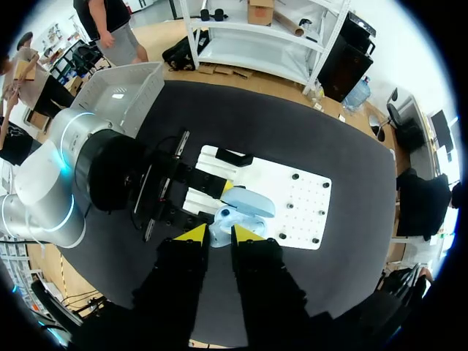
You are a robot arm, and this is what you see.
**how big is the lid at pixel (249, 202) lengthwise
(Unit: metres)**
0.045 m.

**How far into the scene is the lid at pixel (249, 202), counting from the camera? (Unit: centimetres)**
Around 12.1 cm.

